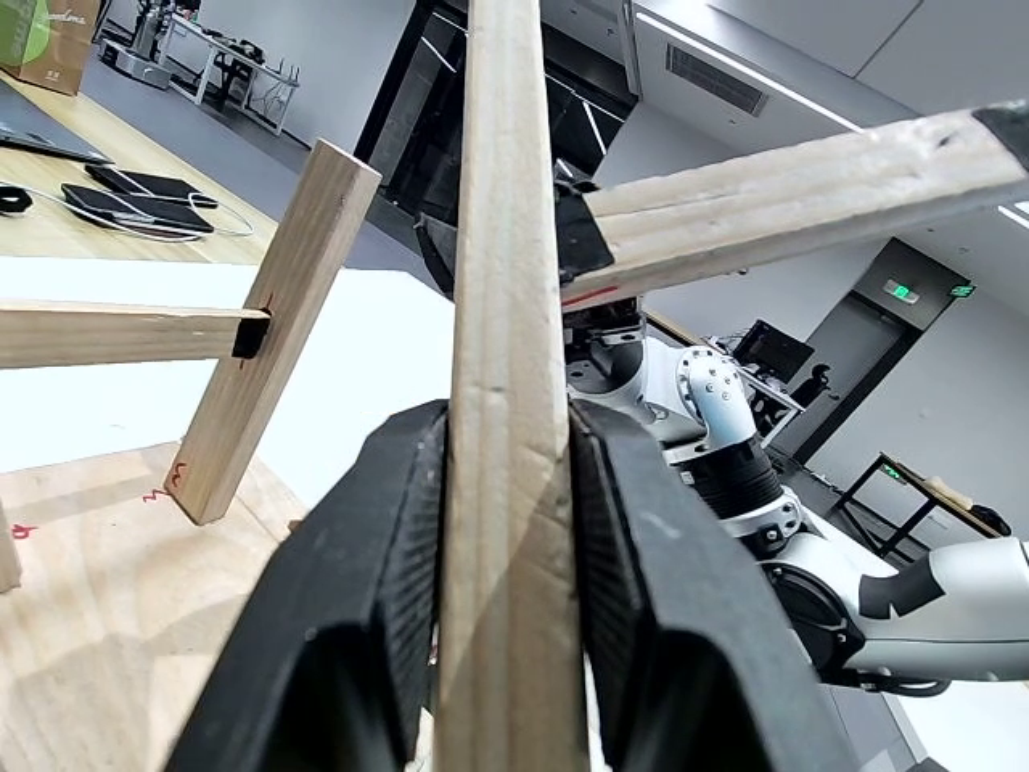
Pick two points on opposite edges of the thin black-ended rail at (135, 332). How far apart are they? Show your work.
Physical size ≈ 2.4 cm
Opposite edges: (135, 306), (135, 361)
Size in pixels = 361 - 306 = 55 px
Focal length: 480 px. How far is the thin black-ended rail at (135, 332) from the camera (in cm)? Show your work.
Distance = focal length × physical size / size in pixels = 480 × 2.4 / 55 = 20.9 cm
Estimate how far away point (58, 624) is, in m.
0.197
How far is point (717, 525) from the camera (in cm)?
6.1
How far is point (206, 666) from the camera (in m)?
0.216
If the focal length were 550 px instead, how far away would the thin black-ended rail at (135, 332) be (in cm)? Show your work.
Distance = focal length × physical size / size in pixels = 550 × 2.4 / 55 = 24.0 cm
